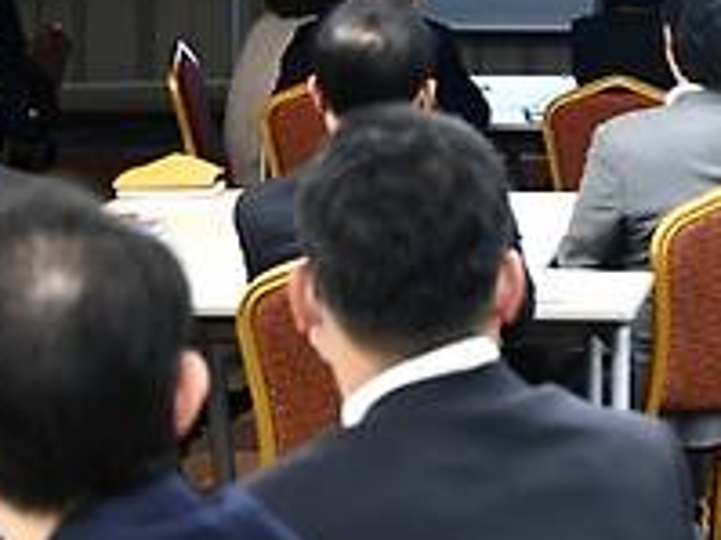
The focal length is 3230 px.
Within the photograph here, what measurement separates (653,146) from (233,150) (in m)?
3.42

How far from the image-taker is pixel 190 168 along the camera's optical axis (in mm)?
7004

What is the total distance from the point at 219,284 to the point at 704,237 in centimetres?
86

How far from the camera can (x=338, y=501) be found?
8.48ft

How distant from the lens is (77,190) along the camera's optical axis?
2.44 m

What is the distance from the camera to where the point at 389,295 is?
106 inches

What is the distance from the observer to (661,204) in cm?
592

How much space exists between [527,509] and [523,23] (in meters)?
12.3

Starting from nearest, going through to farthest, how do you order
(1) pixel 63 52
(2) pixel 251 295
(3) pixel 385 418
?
(3) pixel 385 418, (2) pixel 251 295, (1) pixel 63 52

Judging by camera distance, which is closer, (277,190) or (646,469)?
(646,469)

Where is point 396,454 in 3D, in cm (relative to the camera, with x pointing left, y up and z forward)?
(-3, -15, 260)

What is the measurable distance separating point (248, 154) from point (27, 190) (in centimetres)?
695

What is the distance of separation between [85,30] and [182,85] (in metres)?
6.70

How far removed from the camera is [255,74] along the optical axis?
29.8 ft

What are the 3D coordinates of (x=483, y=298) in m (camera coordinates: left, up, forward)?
(-0.10, -0.02, 2.72)

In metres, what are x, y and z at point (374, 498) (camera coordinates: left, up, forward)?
(-0.01, -0.18, 2.58)

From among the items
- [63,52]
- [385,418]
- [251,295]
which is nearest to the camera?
[385,418]

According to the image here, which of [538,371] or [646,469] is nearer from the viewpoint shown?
[646,469]

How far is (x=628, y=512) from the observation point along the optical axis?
260 cm

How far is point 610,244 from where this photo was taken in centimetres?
586

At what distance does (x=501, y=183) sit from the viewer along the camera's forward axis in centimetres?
284

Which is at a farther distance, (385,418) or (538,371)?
(538,371)

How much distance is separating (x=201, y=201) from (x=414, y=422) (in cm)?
412
